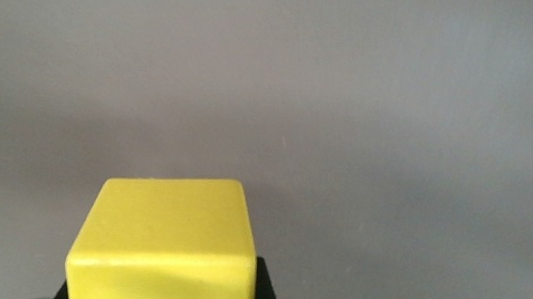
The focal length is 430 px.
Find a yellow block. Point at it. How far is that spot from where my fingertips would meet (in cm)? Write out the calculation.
Where the fingertips would meet: at (175, 280), depth: about 16.4 cm
Yellow block: at (162, 256), depth: about 12.0 cm
Forward = object depth - fingertip depth = 12.0 - 16.4 = -4.4 cm
Right of the fingertips: about -0.1 cm
Down from the fingertips: about -2.3 cm
Straight-line distance = sqrt(forward^2 + right^2 + down^2) = sqrt((-4.4)^2 + (-0.1)^2 + (-2.3)^2) = 5.0 cm
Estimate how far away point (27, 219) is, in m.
0.246
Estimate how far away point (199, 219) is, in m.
0.138
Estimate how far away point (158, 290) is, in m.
0.120
